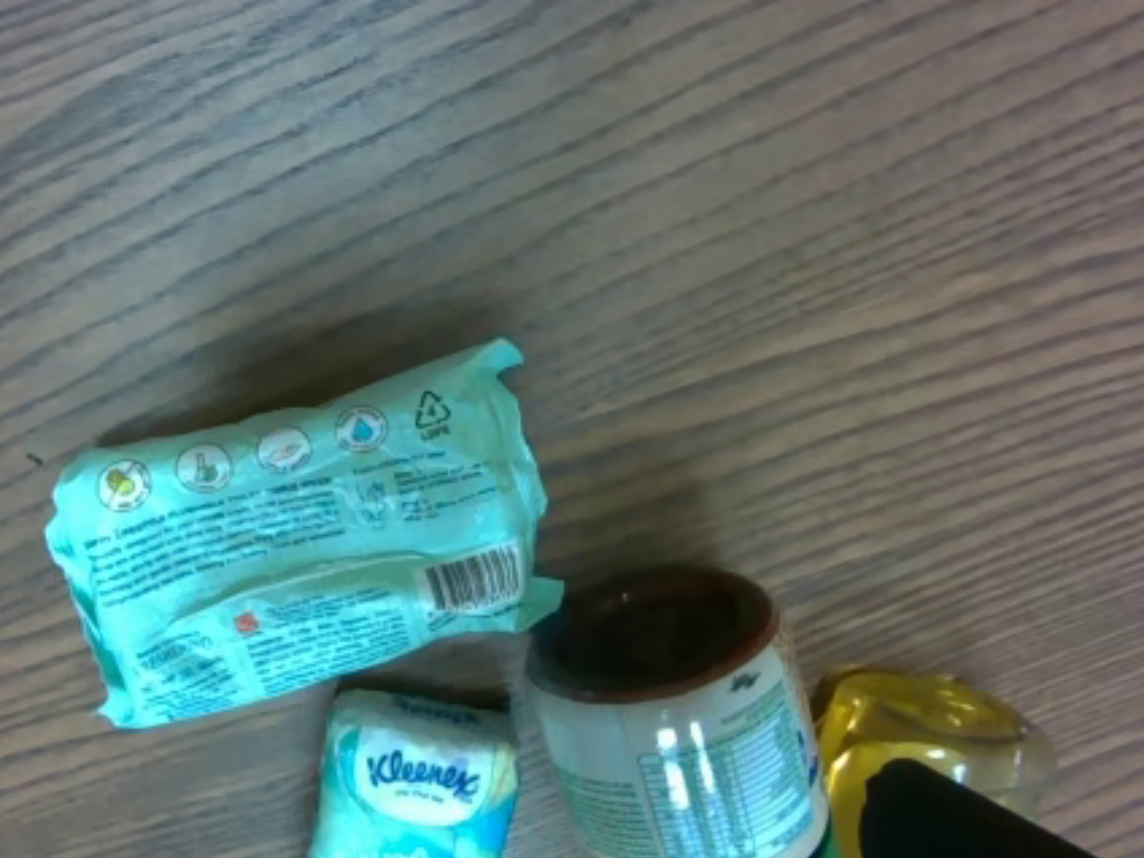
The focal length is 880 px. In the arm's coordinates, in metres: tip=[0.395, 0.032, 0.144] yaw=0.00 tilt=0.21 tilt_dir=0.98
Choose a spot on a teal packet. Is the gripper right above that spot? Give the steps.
Teal packet: pixel (295, 540)
Where the gripper would land: (389, 493)
Offset right in the image ≈ -0.024 m
Offset up in the image ≈ -0.012 m
Image right, in the arm's axes = (cos(yaw), sin(yaw)) = (cos(0.00), sin(0.00)) = (1.000, 0.000)
Image up, in the arm's axes = (-sin(yaw), cos(yaw)) = (0.000, 1.000)
Move = offset right × image right + offset up × image up = -0.024 × (1.000, 0.000) + (-0.012) × (0.000, 1.000) = (-0.024, -0.012) m
Target = tip + move = (0.395, 0.032) + (-0.024, -0.012) = (0.371, 0.020) m
Length of the move = √((-0.024)² + (-0.012)²) = 0.027 m
Lined up (within 0.02 m)? 0.027 ≥ 0.02, so no
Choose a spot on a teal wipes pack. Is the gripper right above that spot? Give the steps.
Teal wipes pack: pixel (419, 773)
Where the gripper would land: (389, 493)
Offset right in the image ≈ 0.007 m
Offset up in the image ≈ -0.076 m
Image right, in the arm's axes = (cos(yaw), sin(yaw)) = (cos(0.00), sin(0.00)) = (1.000, 0.000)
Image up, in the arm's axes = (-sin(yaw), cos(yaw)) = (0.000, 1.000)
Move = offset right × image right + offset up × image up = 0.007 × (1.000, 0.000) + (-0.076) × (0.000, 1.000) = (0.007, -0.076) m
Target = tip + move = (0.395, 0.032) + (0.007, -0.076) = (0.402, -0.044) m
Length of the move = √(0.007² + (-0.076)²) = 0.076 m
Lined up (within 0.02 m)? 0.076 ≥ 0.02, so no
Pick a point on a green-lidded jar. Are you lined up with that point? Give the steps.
Green-lidded jar: pixel (665, 683)
Where the gripper would land: (389, 493)
Offset right in the image ≈ 0.059 m
Offset up in the image ≈ -0.035 m
Image right, in the arm's axes = (cos(yaw), sin(yaw)) = (cos(0.00), sin(0.00)) = (1.000, 0.000)
Image up, in the arm's axes = (-sin(yaw), cos(yaw)) = (0.000, 1.000)
Move = offset right × image right + offset up × image up = 0.059 × (1.000, 0.000) + (-0.035) × (0.000, 1.000) = (0.059, -0.035) m
Target = tip + move = (0.395, 0.032) + (0.059, -0.035) = (0.454, -0.003) m
Length of the move = √(0.059² + (-0.035)²) = 0.069 m
Lined up (within 0.02 m)? 0.069 ≥ 0.02, so no
